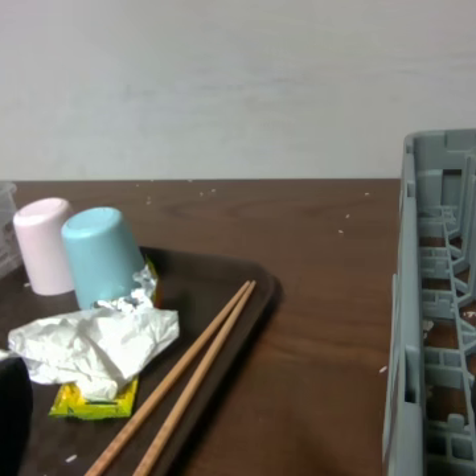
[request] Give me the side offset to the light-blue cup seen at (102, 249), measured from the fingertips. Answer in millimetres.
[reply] left by 136 millimetres
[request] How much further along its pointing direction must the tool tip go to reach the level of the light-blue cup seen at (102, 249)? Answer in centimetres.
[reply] 26.6 centimetres
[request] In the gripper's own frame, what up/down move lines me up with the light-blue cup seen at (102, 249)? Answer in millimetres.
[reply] down by 96 millimetres
